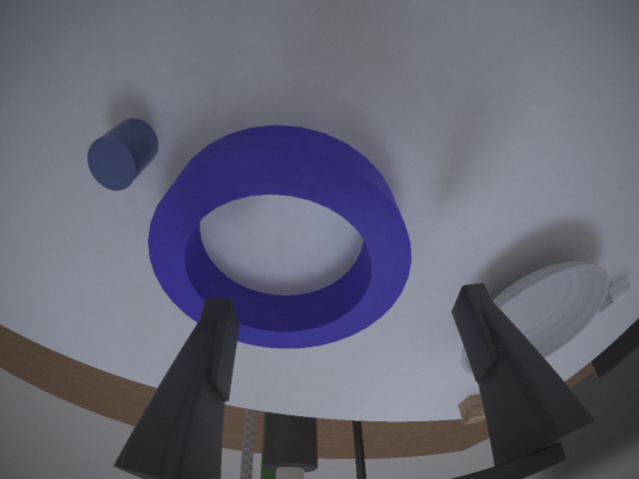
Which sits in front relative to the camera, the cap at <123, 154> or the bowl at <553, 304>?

Should be the cap.

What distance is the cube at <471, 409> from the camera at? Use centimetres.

I'd say 26.8 cm.

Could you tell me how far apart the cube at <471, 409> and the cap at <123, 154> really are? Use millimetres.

Best guess: 355 mm.

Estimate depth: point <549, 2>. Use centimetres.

Roughly 7.3 cm from the viewpoint.

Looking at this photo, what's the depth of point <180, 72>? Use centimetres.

Maybe 9.4 cm.

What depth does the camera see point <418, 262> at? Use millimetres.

About 154 mm.

